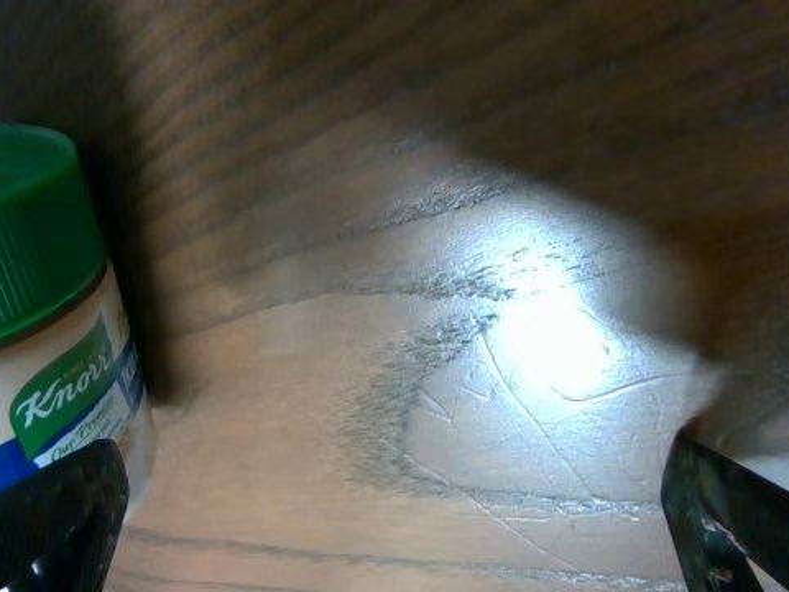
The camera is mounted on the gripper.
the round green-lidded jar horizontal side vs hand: left
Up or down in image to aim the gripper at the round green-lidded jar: up
